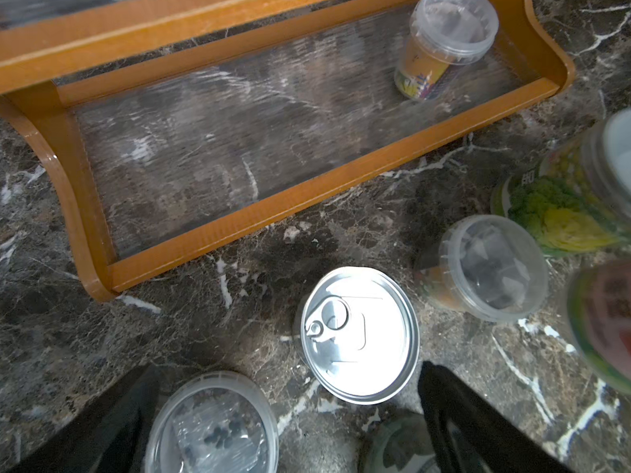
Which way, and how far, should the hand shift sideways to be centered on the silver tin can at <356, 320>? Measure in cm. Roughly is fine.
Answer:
Close to 4 cm right.
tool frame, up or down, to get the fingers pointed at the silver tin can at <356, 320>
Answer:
Move the gripper down.
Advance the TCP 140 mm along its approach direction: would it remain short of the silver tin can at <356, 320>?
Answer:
no
